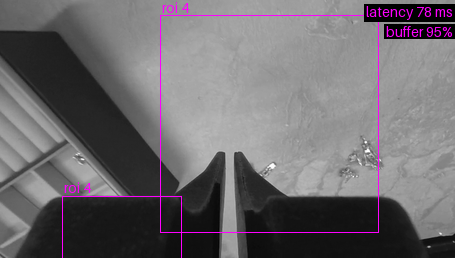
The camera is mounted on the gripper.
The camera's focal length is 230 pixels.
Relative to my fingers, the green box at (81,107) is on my left.
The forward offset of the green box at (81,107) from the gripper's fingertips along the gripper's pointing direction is 41 mm.
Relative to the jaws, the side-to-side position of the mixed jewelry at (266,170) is 35 mm to the right.
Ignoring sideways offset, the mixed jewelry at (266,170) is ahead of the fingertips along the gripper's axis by 32 mm.
